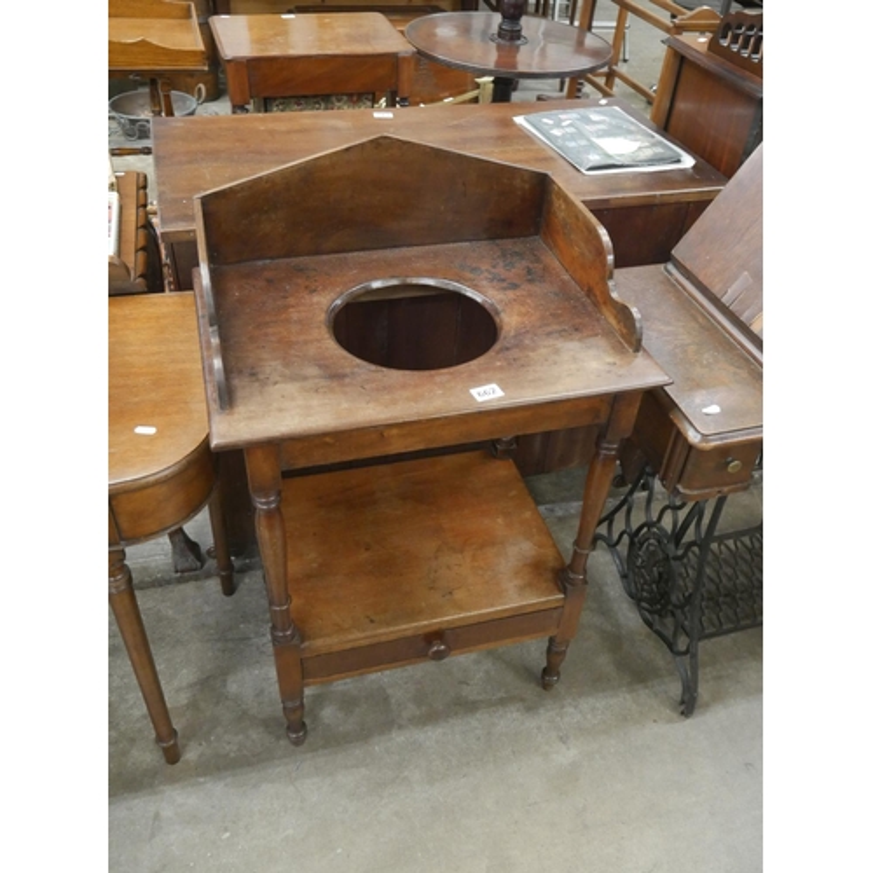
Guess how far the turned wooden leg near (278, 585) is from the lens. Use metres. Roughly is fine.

1.9 meters

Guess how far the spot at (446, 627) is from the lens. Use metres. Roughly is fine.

2.1 meters

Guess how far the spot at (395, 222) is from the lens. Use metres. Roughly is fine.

2.0 meters

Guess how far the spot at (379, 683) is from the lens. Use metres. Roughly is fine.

2.3 meters

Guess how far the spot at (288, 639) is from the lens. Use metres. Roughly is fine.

2.0 meters

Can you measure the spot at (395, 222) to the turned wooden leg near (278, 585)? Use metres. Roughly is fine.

0.6 meters

